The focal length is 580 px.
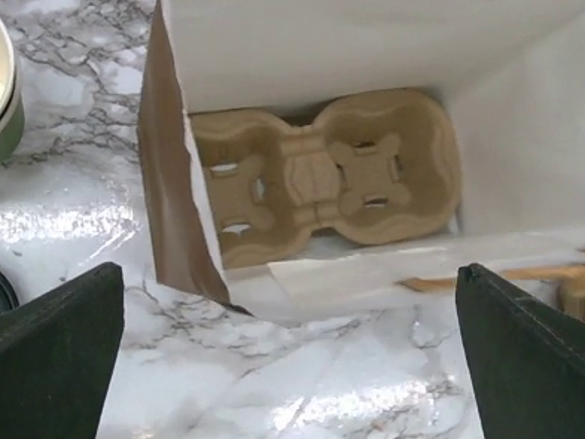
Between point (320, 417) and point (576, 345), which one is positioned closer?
point (576, 345)

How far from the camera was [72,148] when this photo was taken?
0.406 meters

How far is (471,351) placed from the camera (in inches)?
5.40

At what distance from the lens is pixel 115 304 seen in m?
0.145

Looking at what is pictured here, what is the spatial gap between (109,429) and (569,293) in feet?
1.220

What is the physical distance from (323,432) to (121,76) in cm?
30.1

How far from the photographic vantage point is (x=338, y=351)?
0.449 meters

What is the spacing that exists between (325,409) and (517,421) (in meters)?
0.352

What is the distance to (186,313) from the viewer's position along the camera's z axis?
41.9cm

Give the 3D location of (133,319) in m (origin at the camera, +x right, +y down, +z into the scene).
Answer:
(-0.110, 0.069, 0.409)

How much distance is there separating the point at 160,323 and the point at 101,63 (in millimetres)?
189

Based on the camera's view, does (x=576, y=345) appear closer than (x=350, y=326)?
Yes

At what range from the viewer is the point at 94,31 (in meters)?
0.417

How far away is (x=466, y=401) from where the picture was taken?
476 mm

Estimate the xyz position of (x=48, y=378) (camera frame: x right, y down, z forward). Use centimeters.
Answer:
(-4.5, 2.9, 10.9)

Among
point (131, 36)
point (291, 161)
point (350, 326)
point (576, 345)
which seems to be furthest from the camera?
point (350, 326)

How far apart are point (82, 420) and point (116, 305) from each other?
1.19 inches

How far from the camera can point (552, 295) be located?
0.507 meters

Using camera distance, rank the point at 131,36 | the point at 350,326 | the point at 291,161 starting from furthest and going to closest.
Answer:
1. the point at 350,326
2. the point at 131,36
3. the point at 291,161

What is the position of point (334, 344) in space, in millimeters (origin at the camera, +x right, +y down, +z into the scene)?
(32, 95, 448)

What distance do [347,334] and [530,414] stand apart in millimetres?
356

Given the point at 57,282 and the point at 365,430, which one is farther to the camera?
the point at 365,430

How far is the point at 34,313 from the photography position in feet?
0.360
